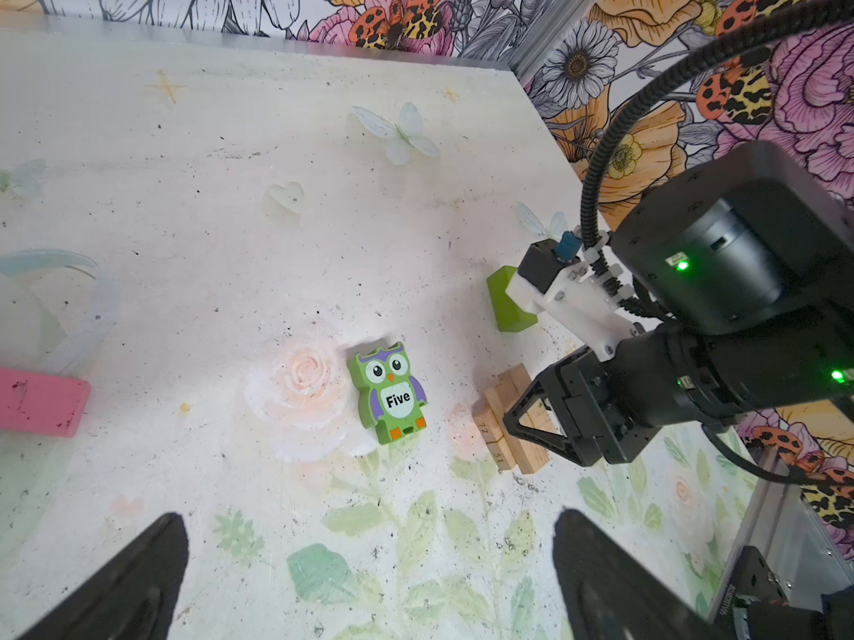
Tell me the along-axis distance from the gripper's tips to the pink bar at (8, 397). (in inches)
roughly 4.1 inches
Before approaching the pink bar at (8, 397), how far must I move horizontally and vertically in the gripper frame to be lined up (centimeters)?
19.2 centimeters left, 3.8 centimeters down
